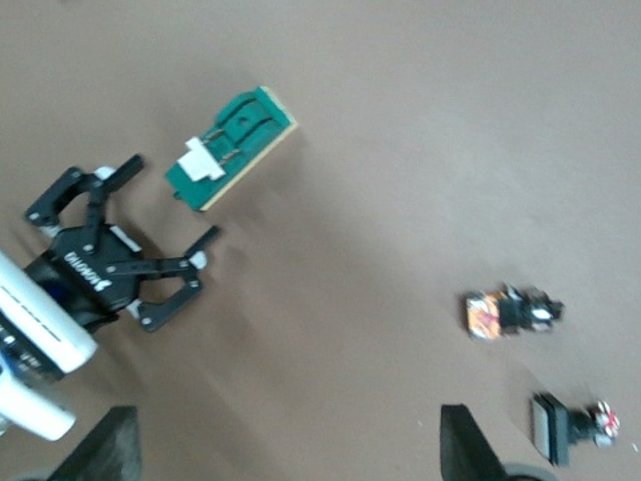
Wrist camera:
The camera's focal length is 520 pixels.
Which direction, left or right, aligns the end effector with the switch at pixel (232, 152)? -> Left
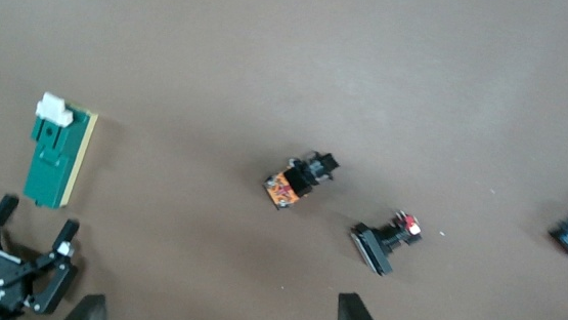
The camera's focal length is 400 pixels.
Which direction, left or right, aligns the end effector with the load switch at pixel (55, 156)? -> Left
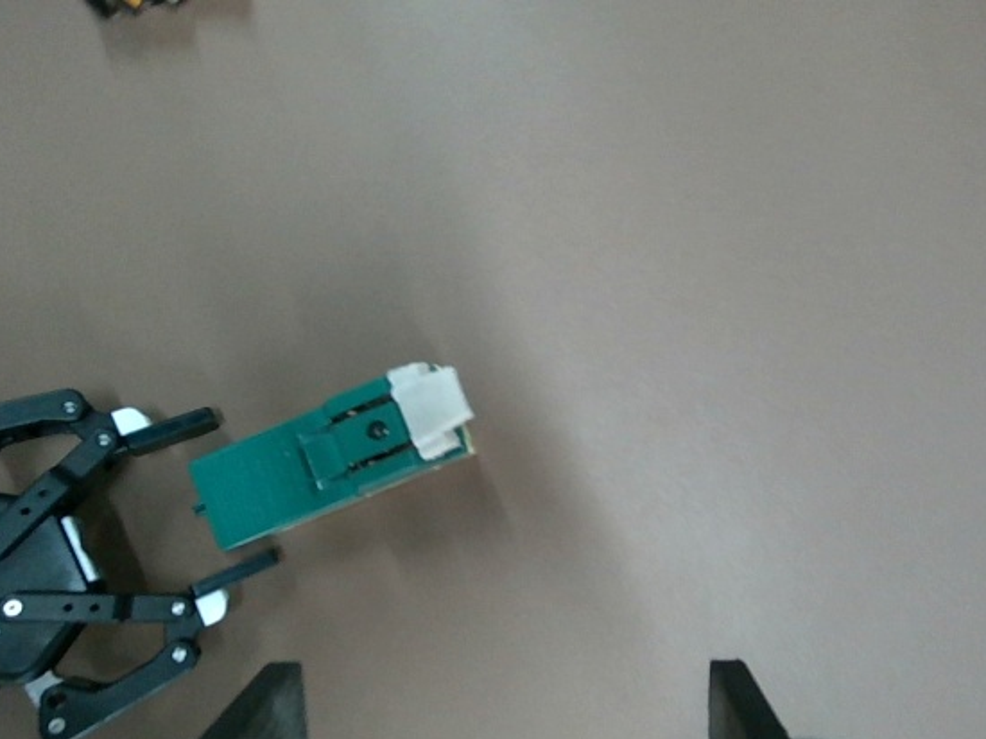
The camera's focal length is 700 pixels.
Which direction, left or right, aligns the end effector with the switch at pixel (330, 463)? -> Left
